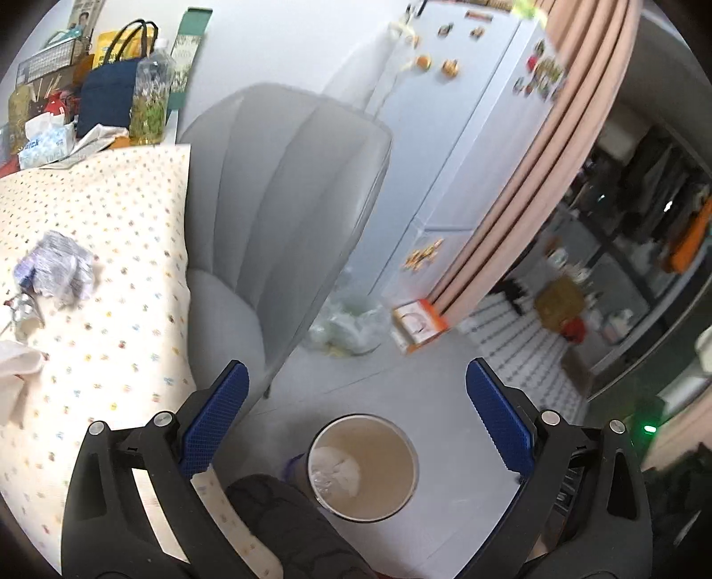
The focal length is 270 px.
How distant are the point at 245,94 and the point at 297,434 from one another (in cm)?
99.3

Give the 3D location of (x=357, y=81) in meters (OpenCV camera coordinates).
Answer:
(0.007, -0.797, 0.856)

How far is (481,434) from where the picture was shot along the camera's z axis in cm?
106.1

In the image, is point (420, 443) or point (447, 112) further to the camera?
point (420, 443)

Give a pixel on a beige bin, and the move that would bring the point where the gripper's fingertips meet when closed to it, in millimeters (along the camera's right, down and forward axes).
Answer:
(363, 468), offset (20, 461, 492)

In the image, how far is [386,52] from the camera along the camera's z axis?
2.555 ft

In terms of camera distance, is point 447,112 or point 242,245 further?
point 447,112

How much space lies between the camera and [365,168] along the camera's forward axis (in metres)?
0.381

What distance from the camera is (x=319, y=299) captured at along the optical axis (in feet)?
1.384

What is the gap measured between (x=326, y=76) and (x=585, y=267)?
265.6 cm

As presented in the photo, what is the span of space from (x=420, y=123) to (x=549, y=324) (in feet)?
7.030

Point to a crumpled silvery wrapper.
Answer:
(58,272)

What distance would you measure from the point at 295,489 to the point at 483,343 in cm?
149.3

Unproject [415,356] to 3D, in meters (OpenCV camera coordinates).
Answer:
(0.288, 0.339, 1.265)

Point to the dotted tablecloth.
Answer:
(111, 267)

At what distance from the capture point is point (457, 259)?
4.165 feet

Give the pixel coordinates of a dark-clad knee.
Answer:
(285, 526)

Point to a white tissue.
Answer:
[18, 361]

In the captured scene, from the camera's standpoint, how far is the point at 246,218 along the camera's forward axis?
52.7 centimetres

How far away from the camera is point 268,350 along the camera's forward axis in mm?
520

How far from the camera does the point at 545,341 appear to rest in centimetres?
187.3

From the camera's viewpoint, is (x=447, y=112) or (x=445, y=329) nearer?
(x=447, y=112)
